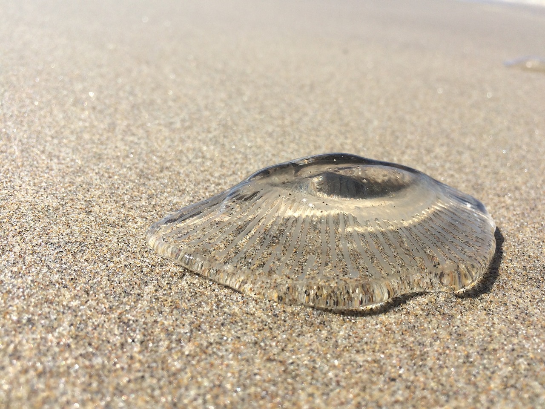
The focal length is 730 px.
Pixel (64, 182) is farther from the camera than the translucent jellyfish bell at pixel (331, 235) by 0.028 m.
Judging by eye, pixel (432, 223) is 0.156 m from the camera.
Checking pixel (3, 206) against pixel (98, 152), the farther from the camera turns out to be pixel (98, 152).
The 3D distance between pixel (432, 223) and the translucent jellyfish bell at pixel (331, 235) comes to 0.024 m.
